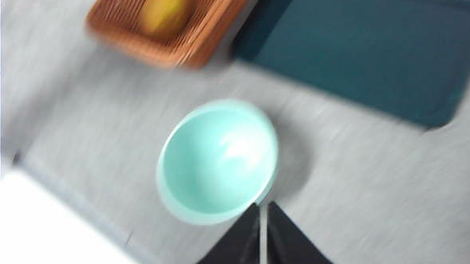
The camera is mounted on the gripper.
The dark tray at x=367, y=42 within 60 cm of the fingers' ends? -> yes
